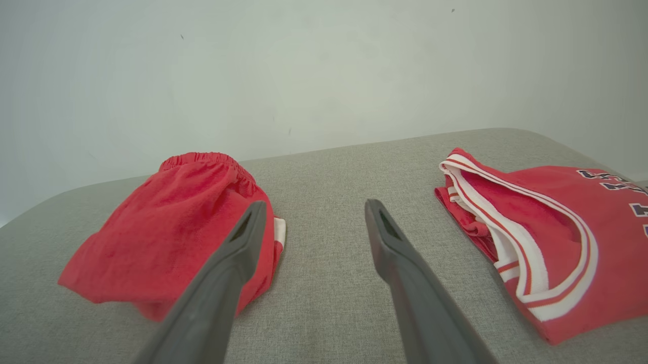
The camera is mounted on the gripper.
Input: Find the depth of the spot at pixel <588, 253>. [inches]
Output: Approximately 6.5 in.
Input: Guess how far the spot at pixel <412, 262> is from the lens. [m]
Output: About 0.075 m.
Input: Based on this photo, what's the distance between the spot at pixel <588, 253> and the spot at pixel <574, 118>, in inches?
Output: Straight line: 24.1 in.
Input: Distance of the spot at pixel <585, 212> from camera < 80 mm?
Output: no
